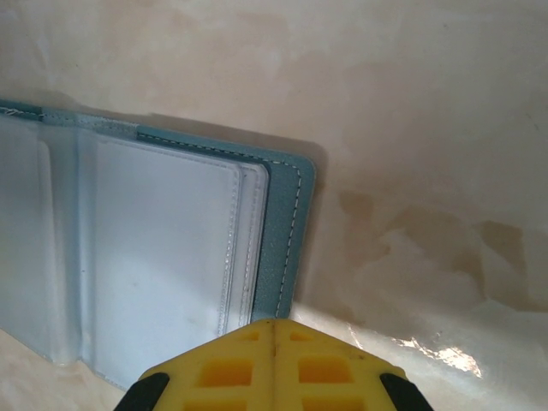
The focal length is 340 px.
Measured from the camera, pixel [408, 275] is 9 cm away.
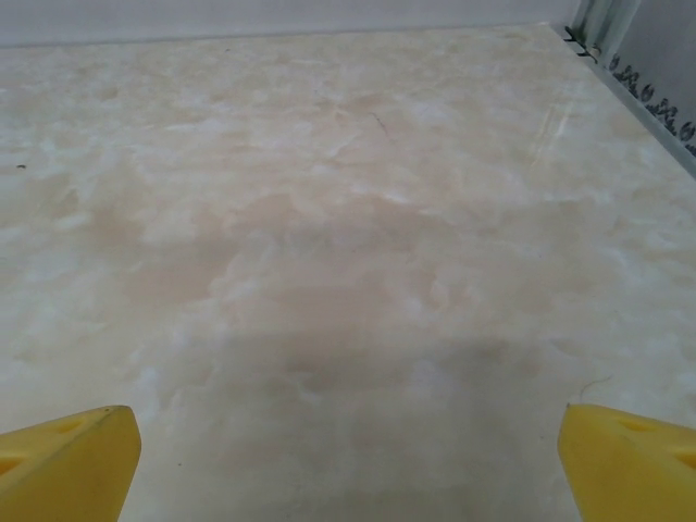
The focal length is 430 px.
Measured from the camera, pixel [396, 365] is 18 cm away.
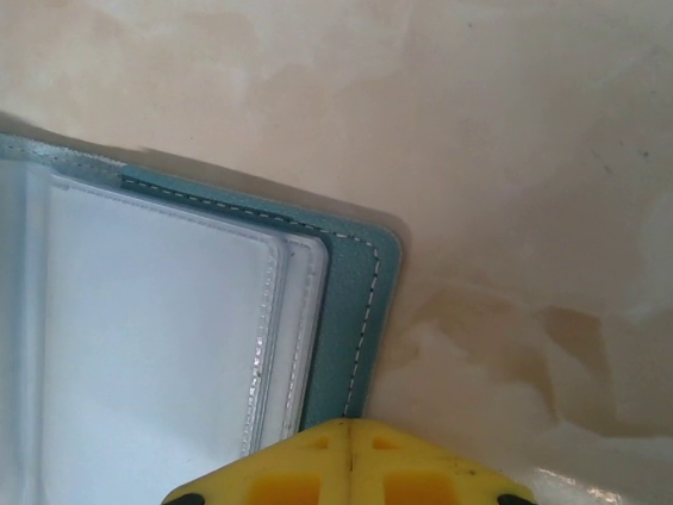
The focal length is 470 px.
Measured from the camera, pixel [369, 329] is 9 cm away.
